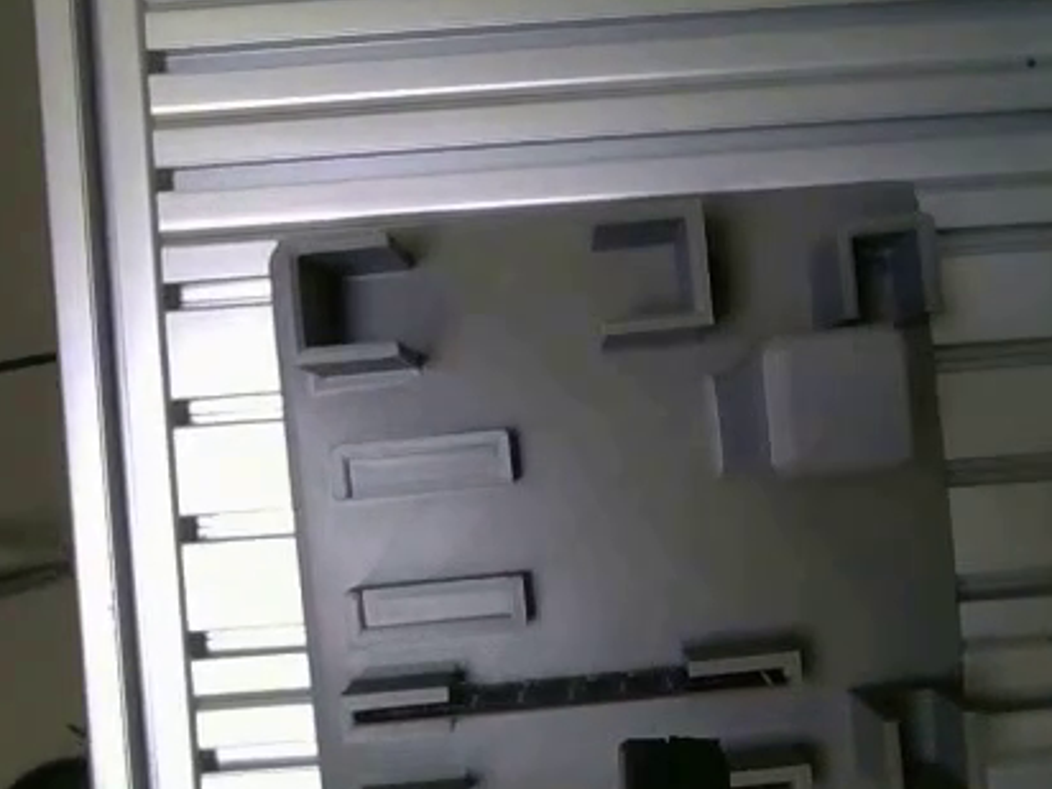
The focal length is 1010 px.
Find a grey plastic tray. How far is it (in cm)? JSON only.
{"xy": [619, 471], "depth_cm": 33.4}
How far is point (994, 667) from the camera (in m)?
0.344
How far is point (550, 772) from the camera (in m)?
0.334
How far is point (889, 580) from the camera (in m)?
0.337
